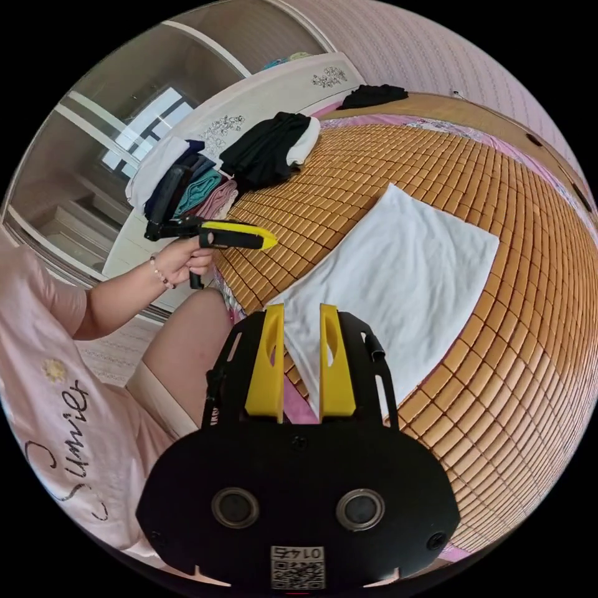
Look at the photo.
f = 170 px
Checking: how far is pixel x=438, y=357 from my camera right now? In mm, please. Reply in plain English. Roughly 168 mm.
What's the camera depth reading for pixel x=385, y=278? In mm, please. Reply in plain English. It's about 236 mm away.
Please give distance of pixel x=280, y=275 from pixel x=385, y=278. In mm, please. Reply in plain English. I get 194 mm.
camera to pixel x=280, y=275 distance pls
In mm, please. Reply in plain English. I'd say 337 mm.
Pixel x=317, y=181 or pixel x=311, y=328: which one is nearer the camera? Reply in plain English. That's pixel x=311, y=328.
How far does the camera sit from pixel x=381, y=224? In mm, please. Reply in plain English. About 267 mm from the camera.
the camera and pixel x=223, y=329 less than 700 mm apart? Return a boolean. true
